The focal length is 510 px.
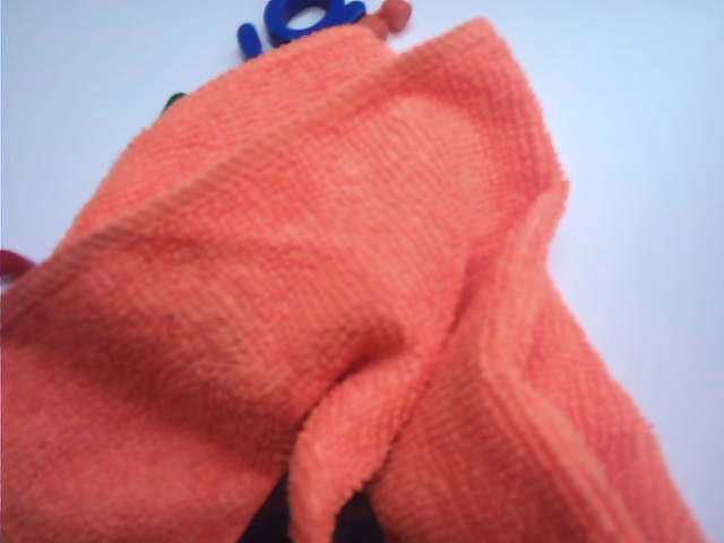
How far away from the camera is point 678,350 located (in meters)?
0.11

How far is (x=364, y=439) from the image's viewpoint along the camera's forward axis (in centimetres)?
9.4

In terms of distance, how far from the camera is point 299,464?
0.09 meters

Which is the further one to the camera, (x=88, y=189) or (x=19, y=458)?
(x=88, y=189)

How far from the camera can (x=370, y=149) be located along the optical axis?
105 millimetres

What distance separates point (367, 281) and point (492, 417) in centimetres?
3.4

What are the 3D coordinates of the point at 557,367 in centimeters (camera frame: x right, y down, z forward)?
(3.9, 2.0, 10.9)

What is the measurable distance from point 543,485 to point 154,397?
0.07 m

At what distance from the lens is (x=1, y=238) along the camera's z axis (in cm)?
11.7

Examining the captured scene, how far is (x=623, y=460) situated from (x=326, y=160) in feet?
0.27

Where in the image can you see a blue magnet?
[296, 16]

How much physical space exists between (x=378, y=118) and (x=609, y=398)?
0.248 feet

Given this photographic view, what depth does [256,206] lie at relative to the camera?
3.83 inches

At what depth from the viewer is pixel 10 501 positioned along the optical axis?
92mm

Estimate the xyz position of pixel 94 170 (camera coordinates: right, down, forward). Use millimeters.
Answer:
(-65, -24, 122)

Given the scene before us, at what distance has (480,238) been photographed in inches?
4.53

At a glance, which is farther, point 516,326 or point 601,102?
point 601,102

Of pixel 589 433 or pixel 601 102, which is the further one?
pixel 601 102
